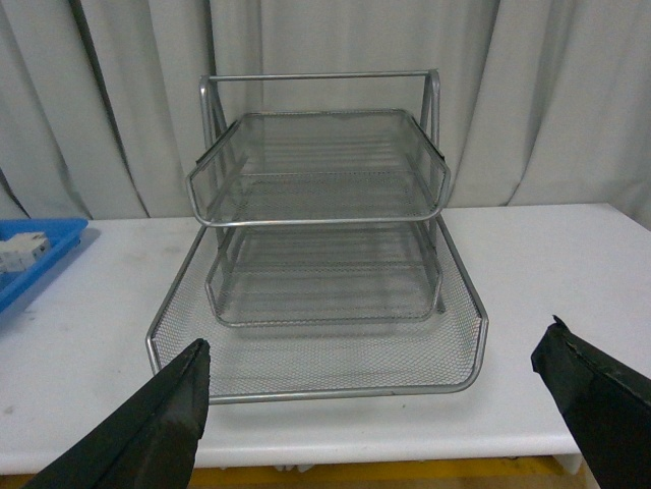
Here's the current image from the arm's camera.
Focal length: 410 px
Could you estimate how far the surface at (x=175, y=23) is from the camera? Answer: ~570mm.
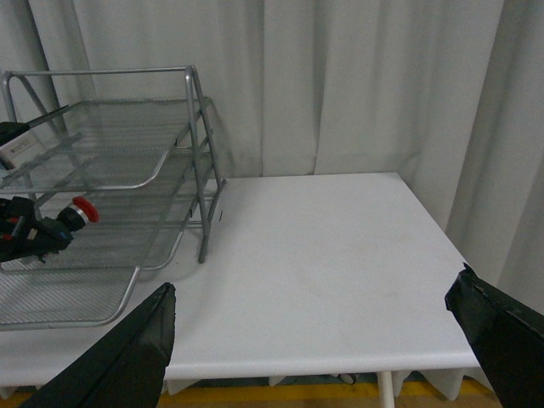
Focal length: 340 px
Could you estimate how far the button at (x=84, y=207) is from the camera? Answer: ~397mm.
